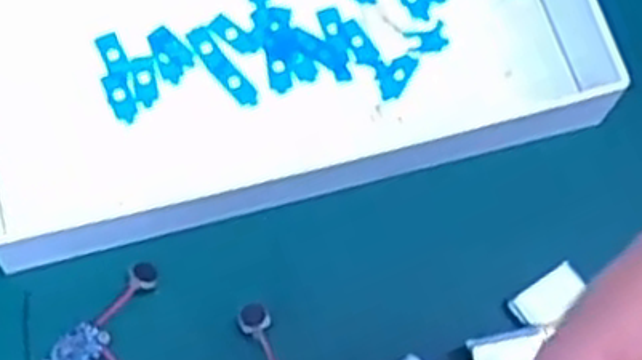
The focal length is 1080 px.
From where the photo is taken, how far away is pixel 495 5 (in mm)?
327

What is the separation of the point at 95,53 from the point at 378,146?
8.6 centimetres

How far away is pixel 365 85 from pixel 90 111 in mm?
79

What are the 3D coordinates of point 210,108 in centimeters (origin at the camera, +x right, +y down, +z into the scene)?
(-3.2, -2.1, 30.8)

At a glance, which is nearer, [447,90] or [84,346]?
[84,346]

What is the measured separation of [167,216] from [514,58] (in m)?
0.113

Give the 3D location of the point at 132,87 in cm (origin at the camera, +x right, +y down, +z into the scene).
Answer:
(-5.4, -2.7, 30.8)

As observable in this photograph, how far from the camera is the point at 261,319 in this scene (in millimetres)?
278

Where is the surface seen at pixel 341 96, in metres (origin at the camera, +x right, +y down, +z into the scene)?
(0.006, -0.024, 0.312)

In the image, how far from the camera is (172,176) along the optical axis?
0.299m

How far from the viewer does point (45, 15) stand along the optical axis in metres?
0.313

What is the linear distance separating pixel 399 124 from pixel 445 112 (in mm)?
14

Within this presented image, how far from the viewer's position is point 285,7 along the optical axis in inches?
12.61

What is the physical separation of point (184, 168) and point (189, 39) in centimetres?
4.1

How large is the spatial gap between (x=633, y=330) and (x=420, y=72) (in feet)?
0.518

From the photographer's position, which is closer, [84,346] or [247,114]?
[84,346]

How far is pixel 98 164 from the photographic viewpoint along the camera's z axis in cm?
29.7

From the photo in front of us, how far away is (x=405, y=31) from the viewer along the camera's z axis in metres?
0.321

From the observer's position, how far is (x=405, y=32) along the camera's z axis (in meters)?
0.321

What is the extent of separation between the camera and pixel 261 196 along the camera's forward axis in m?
0.300
